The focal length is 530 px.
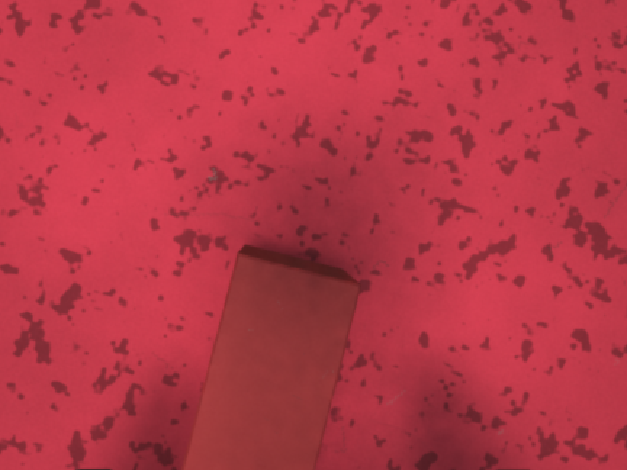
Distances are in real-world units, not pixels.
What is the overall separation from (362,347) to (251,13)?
11.7 centimetres

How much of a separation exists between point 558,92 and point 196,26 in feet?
0.406

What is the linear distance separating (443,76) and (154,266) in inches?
4.55

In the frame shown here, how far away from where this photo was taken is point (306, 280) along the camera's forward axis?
13.9 cm

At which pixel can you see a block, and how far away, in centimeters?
[263, 405], 14.0 centimeters

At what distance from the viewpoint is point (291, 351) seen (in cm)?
14.0

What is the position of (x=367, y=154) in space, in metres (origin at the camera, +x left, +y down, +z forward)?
(-0.018, -0.027, 0.178)

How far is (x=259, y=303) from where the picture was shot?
138mm

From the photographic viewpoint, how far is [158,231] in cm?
17.4

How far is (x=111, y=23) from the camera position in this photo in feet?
0.556

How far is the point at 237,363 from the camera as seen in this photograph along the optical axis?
0.139m

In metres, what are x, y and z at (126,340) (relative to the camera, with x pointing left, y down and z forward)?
(0.062, 0.035, 0.175)

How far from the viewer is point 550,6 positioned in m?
0.181

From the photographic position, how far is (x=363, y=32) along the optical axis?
0.176 metres
